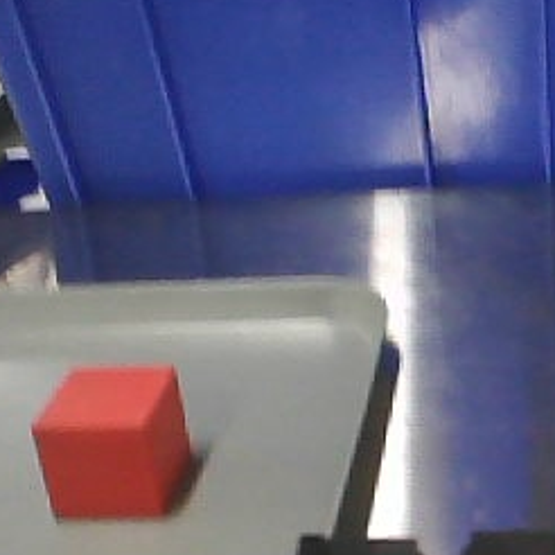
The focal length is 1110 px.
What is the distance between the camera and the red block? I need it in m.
0.339 meters.
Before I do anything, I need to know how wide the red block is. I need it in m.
0.048 meters.
